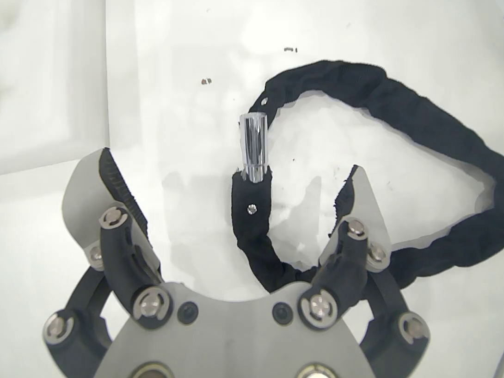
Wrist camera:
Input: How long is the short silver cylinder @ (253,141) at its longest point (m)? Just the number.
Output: 0.048
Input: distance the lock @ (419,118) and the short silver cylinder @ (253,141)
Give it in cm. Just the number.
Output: 12.5
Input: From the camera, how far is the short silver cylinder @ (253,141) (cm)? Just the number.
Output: 14.8
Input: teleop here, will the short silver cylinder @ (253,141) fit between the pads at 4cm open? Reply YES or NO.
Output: YES
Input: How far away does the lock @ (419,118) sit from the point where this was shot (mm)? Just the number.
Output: 158
